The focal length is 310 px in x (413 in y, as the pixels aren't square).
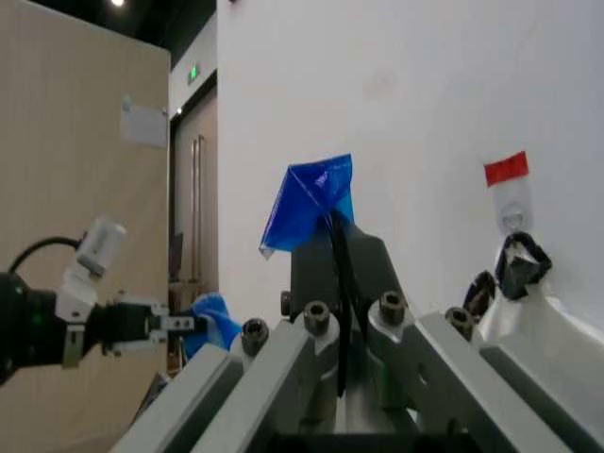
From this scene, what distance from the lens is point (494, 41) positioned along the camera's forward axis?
44.0 cm

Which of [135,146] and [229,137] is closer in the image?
[229,137]

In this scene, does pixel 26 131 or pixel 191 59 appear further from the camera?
pixel 191 59

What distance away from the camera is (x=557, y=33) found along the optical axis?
39.0cm

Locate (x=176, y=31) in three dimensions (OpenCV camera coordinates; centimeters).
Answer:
(-159.7, -193.5, 399.4)

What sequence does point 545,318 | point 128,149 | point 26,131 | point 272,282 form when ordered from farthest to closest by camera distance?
point 128,149 > point 26,131 > point 272,282 > point 545,318

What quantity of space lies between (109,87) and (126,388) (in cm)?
136.2

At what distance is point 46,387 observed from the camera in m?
1.646

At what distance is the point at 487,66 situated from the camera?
44.6 centimetres

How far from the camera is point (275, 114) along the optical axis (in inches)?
31.40

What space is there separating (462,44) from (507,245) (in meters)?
0.243

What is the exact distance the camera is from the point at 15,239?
1.595 m

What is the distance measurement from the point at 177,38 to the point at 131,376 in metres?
3.317

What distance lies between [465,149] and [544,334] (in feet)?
0.700

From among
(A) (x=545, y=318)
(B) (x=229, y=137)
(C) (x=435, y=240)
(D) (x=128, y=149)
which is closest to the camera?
(A) (x=545, y=318)

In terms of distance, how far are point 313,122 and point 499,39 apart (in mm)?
365

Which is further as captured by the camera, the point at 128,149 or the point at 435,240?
the point at 128,149

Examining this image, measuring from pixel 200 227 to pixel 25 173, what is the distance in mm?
1954

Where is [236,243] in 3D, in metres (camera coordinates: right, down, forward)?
(-0.182, 0.033, 0.894)

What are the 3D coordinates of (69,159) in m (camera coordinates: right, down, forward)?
(-1.288, -0.289, 1.706)

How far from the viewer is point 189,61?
3.647m

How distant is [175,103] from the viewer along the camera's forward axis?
3861 millimetres

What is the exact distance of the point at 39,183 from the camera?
5.366 ft
